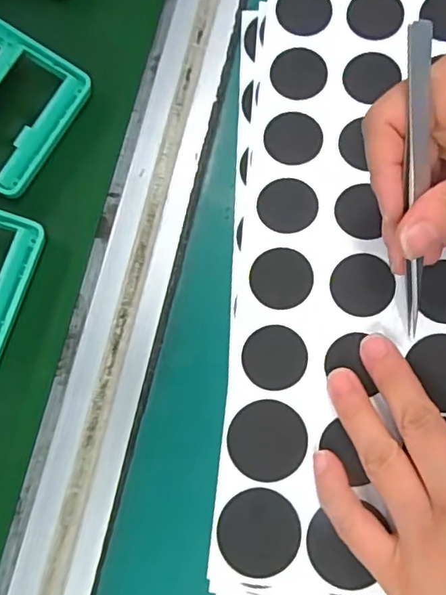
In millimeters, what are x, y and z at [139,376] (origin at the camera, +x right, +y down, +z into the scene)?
(-38, 37, 248)

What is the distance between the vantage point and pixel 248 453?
0.228 m

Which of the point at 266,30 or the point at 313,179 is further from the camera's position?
the point at 266,30

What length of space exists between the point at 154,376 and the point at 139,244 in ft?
0.219

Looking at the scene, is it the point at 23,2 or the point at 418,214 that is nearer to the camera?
the point at 418,214

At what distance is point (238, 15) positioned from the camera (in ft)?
0.977

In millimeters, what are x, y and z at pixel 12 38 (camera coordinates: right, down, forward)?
(-111, -137, 295)

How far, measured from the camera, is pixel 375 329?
0.770ft

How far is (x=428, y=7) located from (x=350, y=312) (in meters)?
0.170

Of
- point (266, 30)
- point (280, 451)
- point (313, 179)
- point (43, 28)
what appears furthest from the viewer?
point (43, 28)

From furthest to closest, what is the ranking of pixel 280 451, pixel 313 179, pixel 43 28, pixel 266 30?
1. pixel 43 28
2. pixel 266 30
3. pixel 313 179
4. pixel 280 451

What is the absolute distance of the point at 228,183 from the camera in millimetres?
270

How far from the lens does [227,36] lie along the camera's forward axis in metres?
0.297

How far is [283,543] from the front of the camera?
0.213m

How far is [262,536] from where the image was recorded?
0.706ft

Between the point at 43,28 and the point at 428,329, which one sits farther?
the point at 43,28

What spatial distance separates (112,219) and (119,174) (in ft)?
0.087

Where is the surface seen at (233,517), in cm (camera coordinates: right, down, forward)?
(0.5, 9.3, 21.9)

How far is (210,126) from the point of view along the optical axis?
11.11 inches

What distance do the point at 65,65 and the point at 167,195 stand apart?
0.092 meters

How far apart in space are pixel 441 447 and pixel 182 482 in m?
0.125

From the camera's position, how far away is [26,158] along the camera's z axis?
28.8cm

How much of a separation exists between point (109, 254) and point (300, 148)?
111 millimetres
